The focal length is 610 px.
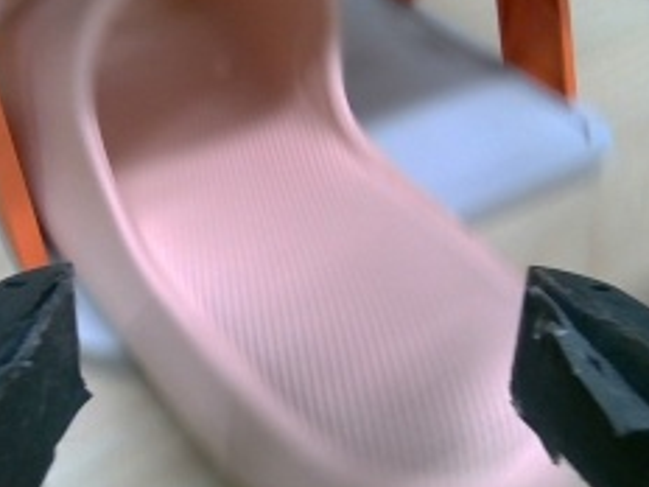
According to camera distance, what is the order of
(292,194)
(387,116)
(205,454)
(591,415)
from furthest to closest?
(387,116), (292,194), (205,454), (591,415)

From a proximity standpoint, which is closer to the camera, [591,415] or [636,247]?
[591,415]

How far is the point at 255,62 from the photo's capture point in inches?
8.98

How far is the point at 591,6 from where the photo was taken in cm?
40.0

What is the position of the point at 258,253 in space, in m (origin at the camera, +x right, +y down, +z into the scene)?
(-0.021, 0.003, 0.187)

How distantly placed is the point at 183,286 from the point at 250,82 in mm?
91

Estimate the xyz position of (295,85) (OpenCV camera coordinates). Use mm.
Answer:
(-12, -59, 230)

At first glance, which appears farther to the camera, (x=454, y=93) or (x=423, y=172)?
(x=454, y=93)

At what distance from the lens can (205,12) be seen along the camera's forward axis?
0.222m

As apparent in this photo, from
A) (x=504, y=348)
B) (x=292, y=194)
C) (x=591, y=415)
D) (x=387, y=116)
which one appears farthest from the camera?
(x=387, y=116)

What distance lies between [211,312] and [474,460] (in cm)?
7.9

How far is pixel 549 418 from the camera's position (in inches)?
3.53

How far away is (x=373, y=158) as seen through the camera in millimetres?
222

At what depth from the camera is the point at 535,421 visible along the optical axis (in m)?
0.094

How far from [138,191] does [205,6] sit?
0.251ft

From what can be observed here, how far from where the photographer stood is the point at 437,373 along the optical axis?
17.1cm

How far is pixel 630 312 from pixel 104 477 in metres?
0.119

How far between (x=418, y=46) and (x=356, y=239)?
0.144 m

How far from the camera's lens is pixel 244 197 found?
20.0 cm

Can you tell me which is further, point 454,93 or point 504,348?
point 454,93

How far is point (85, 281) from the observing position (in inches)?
6.30

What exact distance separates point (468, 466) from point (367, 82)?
0.175m

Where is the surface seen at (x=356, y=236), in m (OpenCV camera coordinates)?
(0.010, -0.002, 0.198)
